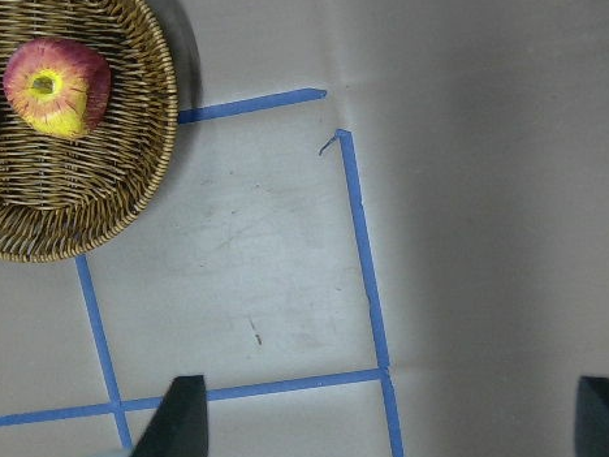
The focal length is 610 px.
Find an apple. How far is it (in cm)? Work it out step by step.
Location: (57, 78)
Edge pixels: (41, 132), (71, 40)
Apparent span = sqrt((71 - 41)^2 + (132 - 40)^2) = 97 px
Real span: about 6.7 cm
Depth = focal length * real span / apparent span = 610 * 6.7 / 97 = 42.1 cm
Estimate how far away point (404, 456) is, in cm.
52.2
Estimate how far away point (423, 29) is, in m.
0.454
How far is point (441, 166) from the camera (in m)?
0.474
